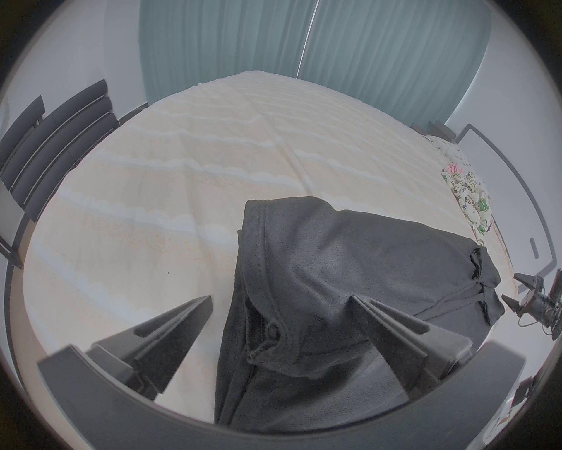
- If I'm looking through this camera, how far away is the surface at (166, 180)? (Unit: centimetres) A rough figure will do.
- 14 cm
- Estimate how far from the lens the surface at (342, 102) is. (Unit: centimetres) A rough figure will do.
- 56 cm
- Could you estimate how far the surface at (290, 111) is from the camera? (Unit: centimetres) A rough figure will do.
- 31 cm
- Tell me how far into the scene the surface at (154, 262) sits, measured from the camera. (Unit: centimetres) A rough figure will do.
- 9 cm
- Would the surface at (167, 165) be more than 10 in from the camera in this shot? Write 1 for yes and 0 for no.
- 0
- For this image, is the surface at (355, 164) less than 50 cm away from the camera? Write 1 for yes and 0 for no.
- 1
